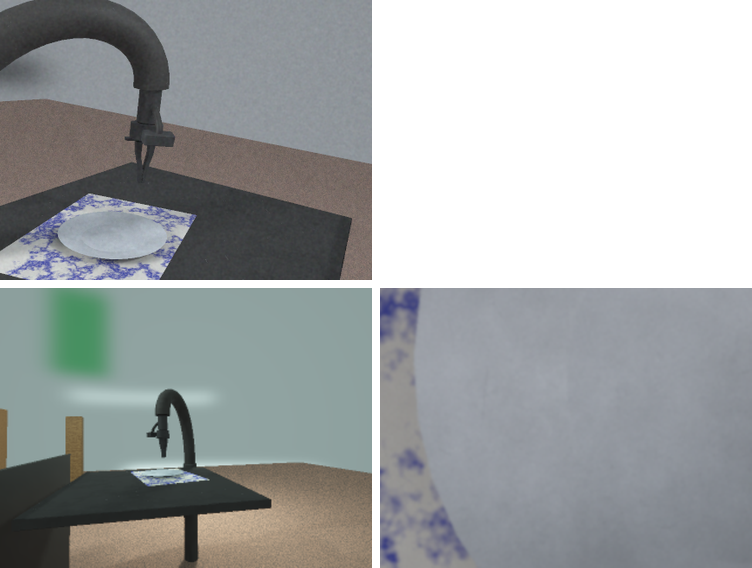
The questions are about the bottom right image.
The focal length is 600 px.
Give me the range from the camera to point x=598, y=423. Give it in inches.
Approximately 7.6 in.
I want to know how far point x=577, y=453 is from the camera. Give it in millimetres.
194 mm or so.
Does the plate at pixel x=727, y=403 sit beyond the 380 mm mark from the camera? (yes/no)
no
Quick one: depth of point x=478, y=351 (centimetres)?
Around 18.3 cm.
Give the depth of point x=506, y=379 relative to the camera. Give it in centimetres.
Estimated at 18.5 cm.
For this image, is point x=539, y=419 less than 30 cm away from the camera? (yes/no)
yes
